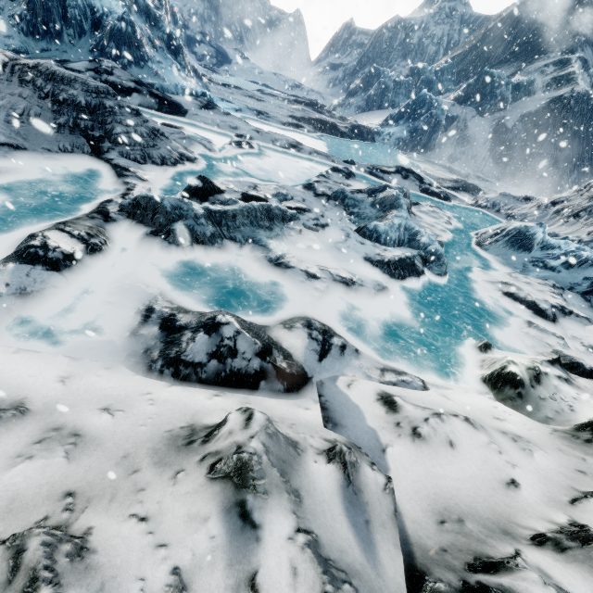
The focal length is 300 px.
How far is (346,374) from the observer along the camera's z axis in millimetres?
4324

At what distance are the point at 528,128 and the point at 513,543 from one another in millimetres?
44766

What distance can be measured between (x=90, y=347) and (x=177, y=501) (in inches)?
99.0

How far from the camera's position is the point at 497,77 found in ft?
115

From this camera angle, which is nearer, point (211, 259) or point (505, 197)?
point (211, 259)

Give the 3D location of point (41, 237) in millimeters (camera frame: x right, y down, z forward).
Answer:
(-3814, -879, 4430)

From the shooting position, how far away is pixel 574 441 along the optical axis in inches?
153

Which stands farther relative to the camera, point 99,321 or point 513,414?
point 513,414

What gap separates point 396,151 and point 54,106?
31902mm

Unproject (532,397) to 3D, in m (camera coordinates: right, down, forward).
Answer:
(3.74, 1.61, 4.70)

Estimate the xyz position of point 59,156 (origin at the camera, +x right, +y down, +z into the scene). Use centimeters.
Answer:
(-594, -352, 745)

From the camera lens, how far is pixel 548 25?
4238 centimetres

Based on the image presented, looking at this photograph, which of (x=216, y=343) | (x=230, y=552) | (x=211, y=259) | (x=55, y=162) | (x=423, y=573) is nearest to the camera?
(x=230, y=552)

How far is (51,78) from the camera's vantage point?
8406 mm

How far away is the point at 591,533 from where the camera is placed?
224cm

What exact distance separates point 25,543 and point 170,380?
205 cm

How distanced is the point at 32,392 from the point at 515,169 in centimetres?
4340

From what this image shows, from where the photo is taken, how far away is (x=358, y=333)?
221 inches

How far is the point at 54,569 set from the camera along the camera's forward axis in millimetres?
1427

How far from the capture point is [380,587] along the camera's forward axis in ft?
6.67

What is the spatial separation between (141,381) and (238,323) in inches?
50.5

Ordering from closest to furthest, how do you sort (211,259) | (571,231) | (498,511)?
1. (498,511)
2. (211,259)
3. (571,231)
